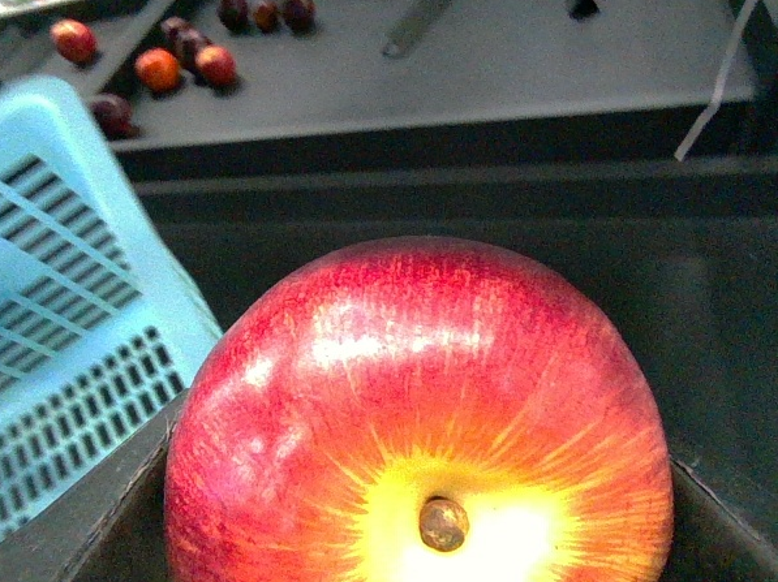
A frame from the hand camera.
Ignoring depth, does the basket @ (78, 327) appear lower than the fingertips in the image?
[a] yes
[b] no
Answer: b
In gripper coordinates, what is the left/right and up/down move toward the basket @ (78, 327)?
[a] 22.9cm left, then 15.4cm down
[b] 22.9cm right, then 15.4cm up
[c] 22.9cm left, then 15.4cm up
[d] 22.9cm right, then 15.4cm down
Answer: a
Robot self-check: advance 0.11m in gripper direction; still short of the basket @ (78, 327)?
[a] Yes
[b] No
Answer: a
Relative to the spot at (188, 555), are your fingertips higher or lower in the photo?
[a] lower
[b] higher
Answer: b
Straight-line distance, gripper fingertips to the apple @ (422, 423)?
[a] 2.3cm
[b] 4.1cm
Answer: b
